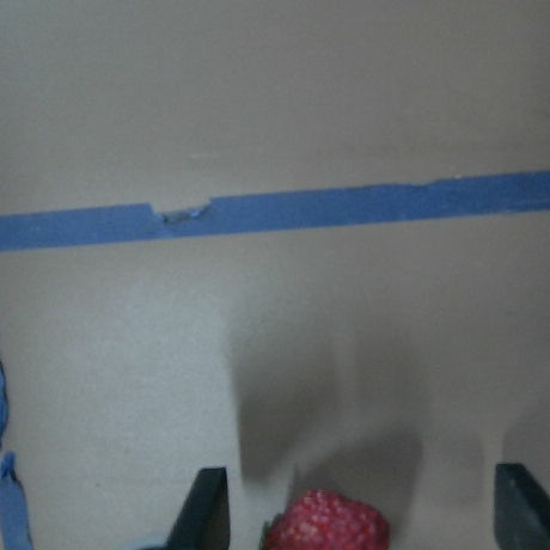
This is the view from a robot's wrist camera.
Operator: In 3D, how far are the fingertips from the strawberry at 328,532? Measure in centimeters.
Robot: 2.9 cm.
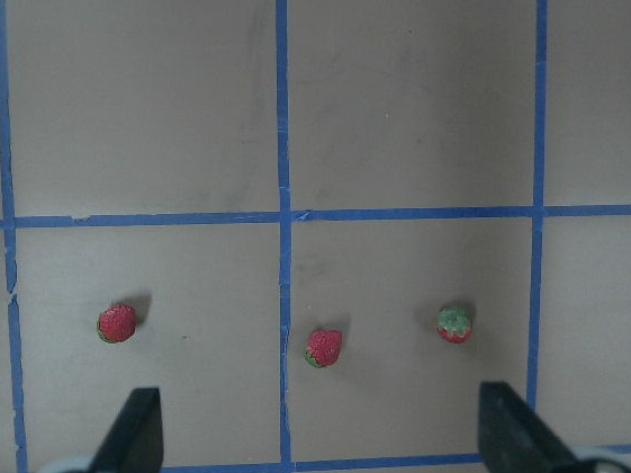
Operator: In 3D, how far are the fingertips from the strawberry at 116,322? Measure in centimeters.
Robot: 32.2 cm.
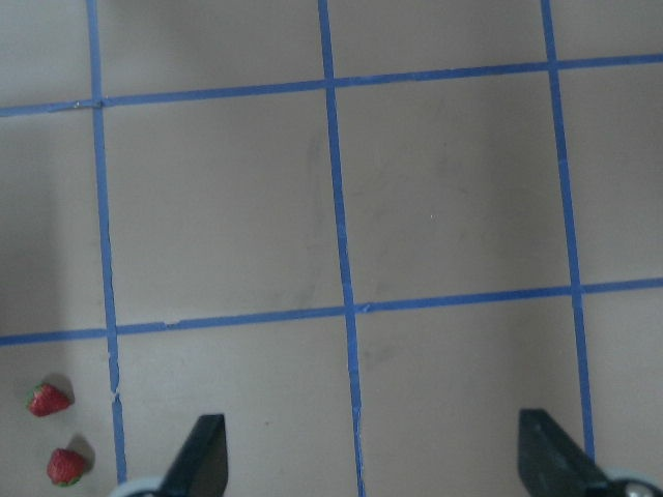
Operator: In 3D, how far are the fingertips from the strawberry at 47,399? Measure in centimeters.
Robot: 43.4 cm.
